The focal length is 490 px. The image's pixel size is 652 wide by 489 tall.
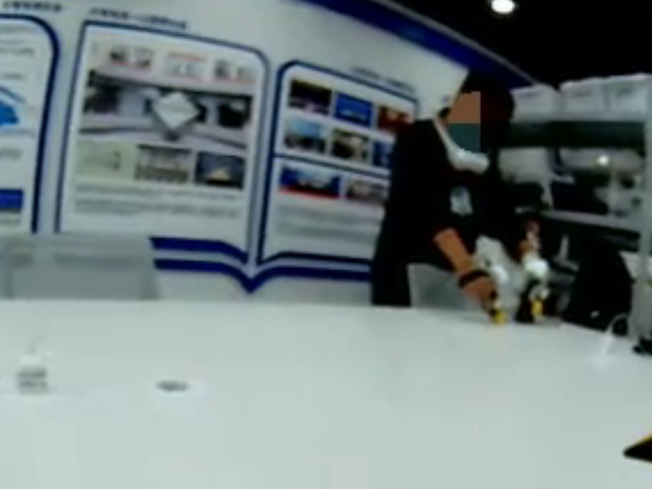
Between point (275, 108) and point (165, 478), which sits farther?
point (275, 108)

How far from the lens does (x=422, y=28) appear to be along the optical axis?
9.650 feet

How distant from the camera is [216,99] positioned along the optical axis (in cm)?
227.3

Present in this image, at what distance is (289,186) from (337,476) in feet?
7.253

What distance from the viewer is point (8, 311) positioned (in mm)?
790

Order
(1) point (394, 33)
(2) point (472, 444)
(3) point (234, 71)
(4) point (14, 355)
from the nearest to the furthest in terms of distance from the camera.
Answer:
(2) point (472, 444)
(4) point (14, 355)
(3) point (234, 71)
(1) point (394, 33)

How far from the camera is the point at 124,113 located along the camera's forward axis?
2042mm

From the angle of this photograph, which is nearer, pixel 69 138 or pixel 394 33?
pixel 69 138

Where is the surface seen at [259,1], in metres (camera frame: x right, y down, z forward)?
(-0.314, -1.314, 2.348)

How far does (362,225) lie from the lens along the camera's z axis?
2.787 metres

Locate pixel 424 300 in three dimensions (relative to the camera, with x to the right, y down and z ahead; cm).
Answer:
(32.6, 17.8, 157.2)

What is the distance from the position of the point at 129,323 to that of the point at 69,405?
0.419 meters

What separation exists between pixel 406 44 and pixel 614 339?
216.8 cm

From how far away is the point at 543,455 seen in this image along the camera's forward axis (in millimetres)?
466

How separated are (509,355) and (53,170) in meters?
1.923

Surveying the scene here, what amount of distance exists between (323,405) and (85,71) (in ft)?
6.572

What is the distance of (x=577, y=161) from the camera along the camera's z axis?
3543mm

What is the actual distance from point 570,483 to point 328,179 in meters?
2.329

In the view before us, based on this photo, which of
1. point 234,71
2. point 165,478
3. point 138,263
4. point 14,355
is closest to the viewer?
point 165,478

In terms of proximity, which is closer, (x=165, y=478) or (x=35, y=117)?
(x=165, y=478)

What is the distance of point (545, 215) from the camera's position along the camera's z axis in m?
2.350

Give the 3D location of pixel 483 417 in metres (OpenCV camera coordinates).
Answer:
(0.210, 0.215, 0.578)

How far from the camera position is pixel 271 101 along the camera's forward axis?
242.8 centimetres
